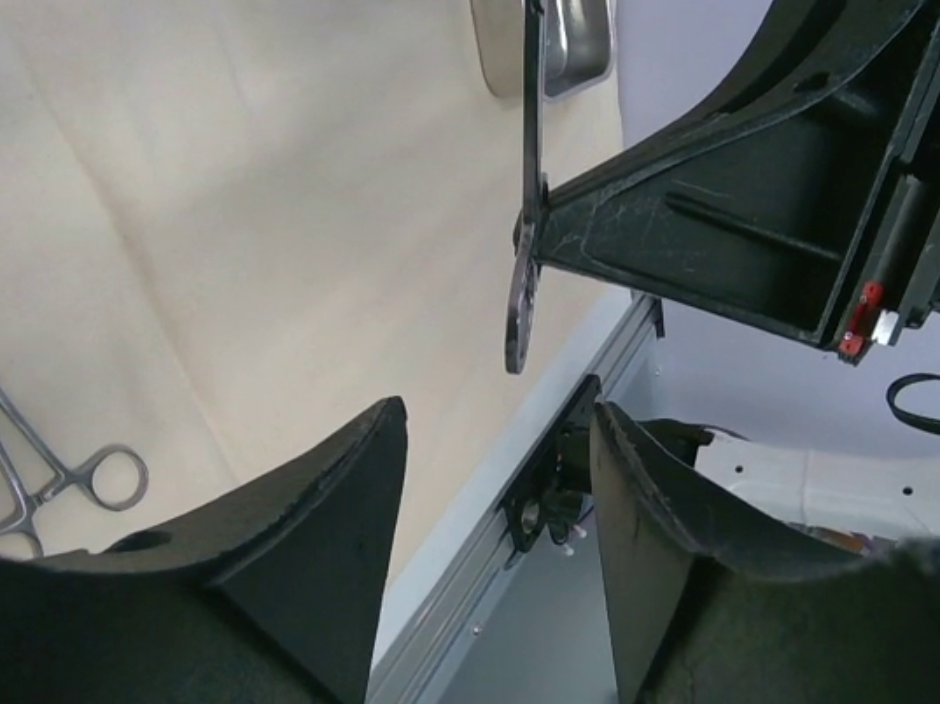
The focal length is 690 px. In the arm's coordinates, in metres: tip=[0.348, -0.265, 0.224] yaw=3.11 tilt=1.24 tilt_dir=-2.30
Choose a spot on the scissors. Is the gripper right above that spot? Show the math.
Scissors: at (20, 522)
Going straight down, the gripper lands at: (16, 354)
Gap right in the picture ≈ -0.001 m
Gap up in the picture ≈ -0.062 m
Picture right, in the arm's axes = (cos(yaw), sin(yaw)) = (cos(3.11), sin(3.11)) = (-1.000, 0.032)
Picture up, in the arm's axes = (-sin(yaw), cos(yaw)) = (-0.032, -1.000)
Move = gap right × picture right + gap up × picture up = -0.001 × (-1.000, 0.032) + (-0.062) × (-0.032, -1.000) = (0.003, 0.062) m
Target = tip + move = (0.348, -0.265) + (0.003, 0.062) = (0.351, -0.203) m
Length of the move = √(0.003² + 0.062²) = 0.062 m
Lined up (within 0.02 m)? 0.062 ≥ 0.02, so no
